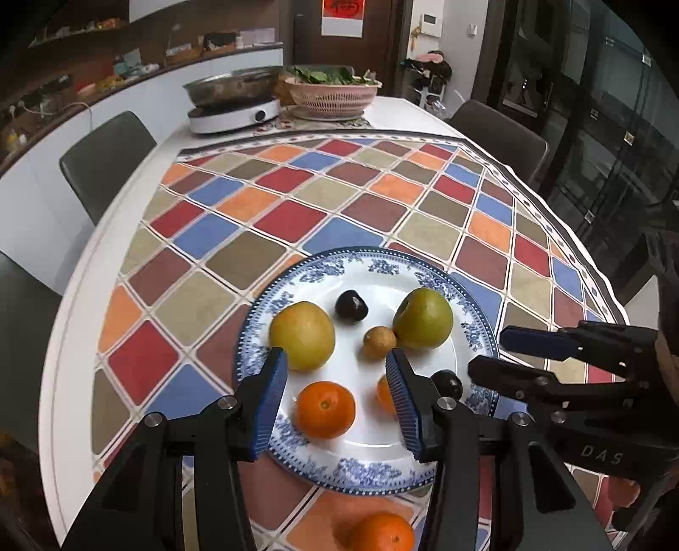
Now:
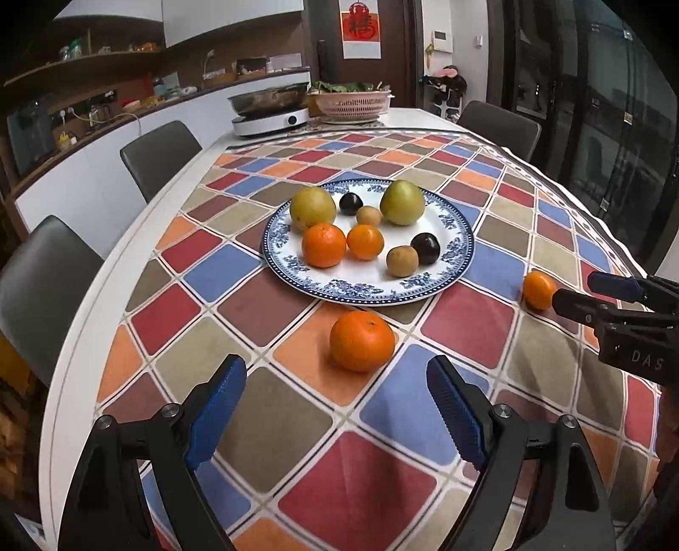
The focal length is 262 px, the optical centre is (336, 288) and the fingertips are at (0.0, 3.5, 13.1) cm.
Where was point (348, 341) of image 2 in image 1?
out of view
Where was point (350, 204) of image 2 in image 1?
[351, 312]
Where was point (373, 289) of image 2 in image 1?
[390, 471]
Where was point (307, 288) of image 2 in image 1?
[312, 477]
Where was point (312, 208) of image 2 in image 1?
[304, 342]
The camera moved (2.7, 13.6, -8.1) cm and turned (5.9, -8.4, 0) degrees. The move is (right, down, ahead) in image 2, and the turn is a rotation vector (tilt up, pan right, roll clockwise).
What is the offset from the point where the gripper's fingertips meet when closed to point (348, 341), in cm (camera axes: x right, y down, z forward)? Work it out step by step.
In image 1: out of view, so can't triangulate
Estimated depth ≈ 15.0 cm
Right of the camera = (x - centre x) · depth / focal length = (348 - 336) · 15.0 / 262 = 0.7 cm
Down from the camera = (y - centre y) · depth / focal length = (341 - 288) · 15.0 / 262 = 3.0 cm
Offset = (right, down, depth) - fingertips = (0.7, 3.0, 15.0) - (0.0, 3.5, 13.1) = (0.7, -0.5, 1.9) cm
Would the fingertips close on that exact spot? no
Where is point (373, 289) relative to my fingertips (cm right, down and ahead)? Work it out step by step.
In image 1: (390, 471)
Lens distortion: too large to triangulate
Estimated depth ≈ 20.3 cm
Right of the camera = (x - centre x) · depth / focal length = (373 - 336) · 20.3 / 262 = 2.9 cm
Down from the camera = (y - centre y) · depth / focal length = (289 - 288) · 20.3 / 262 = 0.1 cm
Offset = (right, down, depth) - fingertips = (2.9, 0.1, 20.3) - (0.0, 3.5, 13.1) = (2.9, -3.4, 7.2) cm
Would the fingertips close on that exact spot? no
